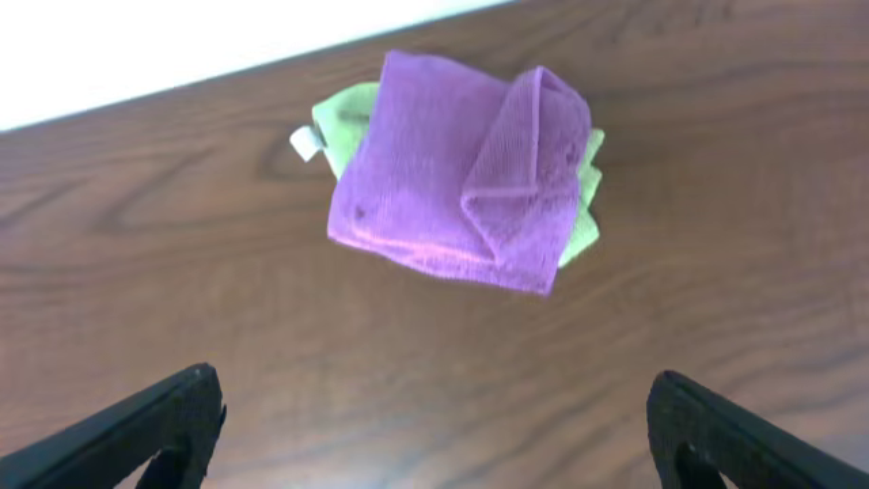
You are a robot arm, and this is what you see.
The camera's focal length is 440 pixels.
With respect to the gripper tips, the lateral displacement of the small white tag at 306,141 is 0.091 m to the left.
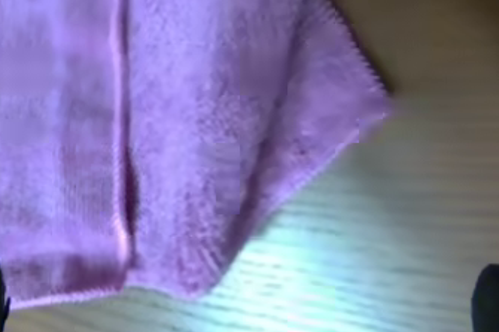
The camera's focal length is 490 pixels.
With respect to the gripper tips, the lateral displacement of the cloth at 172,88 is 0.024 m to the left.
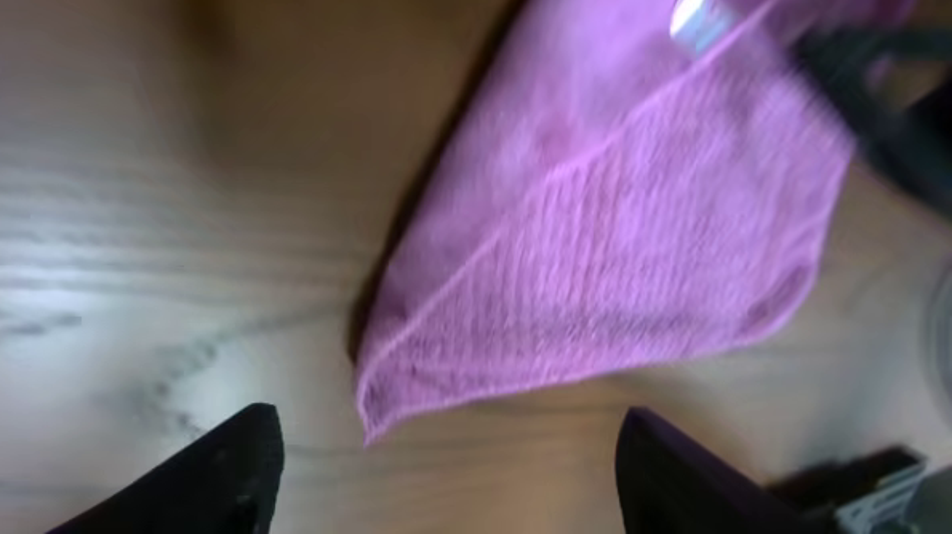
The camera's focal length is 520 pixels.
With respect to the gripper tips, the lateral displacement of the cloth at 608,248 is 0.077 m to the right.
